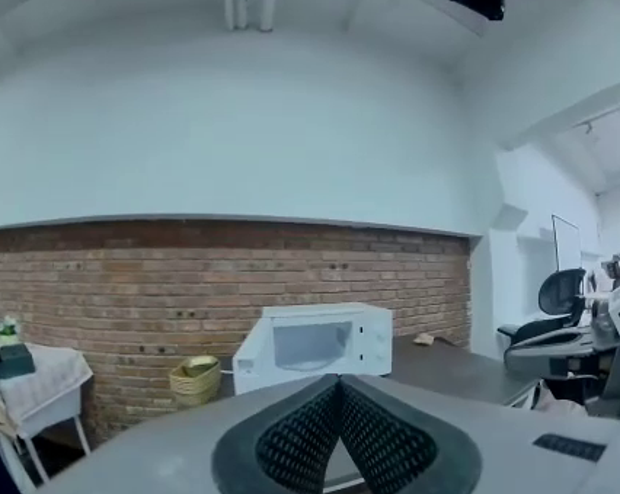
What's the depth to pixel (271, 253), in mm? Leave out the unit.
1103

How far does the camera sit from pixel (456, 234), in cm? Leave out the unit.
132.6

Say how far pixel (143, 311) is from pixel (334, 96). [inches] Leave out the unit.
60.6

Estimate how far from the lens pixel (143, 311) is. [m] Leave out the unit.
0.914

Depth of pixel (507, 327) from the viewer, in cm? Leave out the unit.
108.1

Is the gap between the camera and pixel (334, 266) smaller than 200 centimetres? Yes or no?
Yes.

